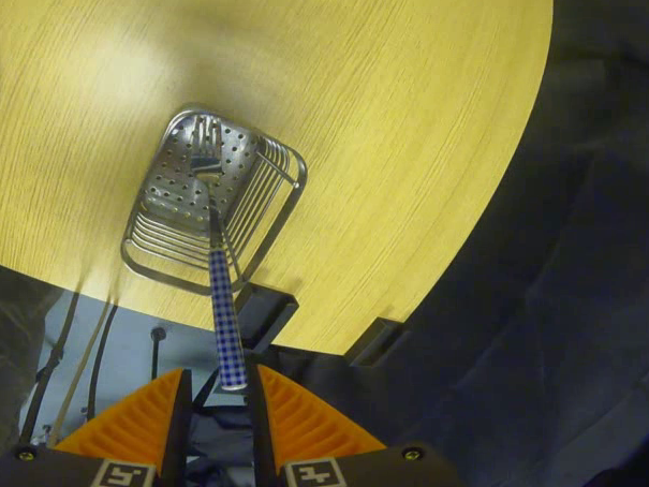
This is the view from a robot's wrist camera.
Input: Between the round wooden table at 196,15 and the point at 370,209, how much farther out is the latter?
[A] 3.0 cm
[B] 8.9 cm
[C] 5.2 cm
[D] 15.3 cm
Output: D
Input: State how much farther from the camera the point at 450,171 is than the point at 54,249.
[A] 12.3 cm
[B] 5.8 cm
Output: A
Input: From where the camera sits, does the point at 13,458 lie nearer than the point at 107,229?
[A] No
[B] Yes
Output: B
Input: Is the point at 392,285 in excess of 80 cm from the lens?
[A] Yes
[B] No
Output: B
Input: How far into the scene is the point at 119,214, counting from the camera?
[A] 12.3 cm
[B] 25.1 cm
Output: B
